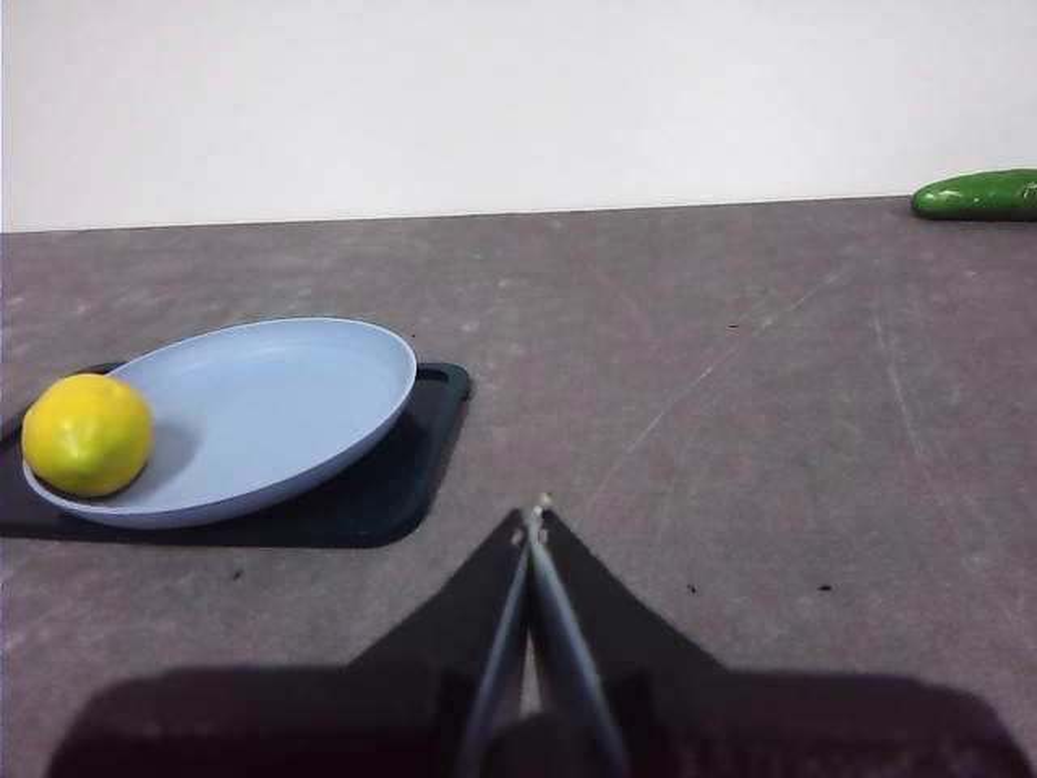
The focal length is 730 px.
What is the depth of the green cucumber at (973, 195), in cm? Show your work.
Real span ~ 4.2 cm
Edges: (973, 174), (973, 219)
Span in pixels = 219 - 174 = 45 px
Depth = focal length * real span / span in pixels = 730 * 4.2 / 45 = 68.1 cm
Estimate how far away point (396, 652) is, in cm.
8.2
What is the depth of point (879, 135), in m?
0.712
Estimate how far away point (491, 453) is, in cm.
39.4
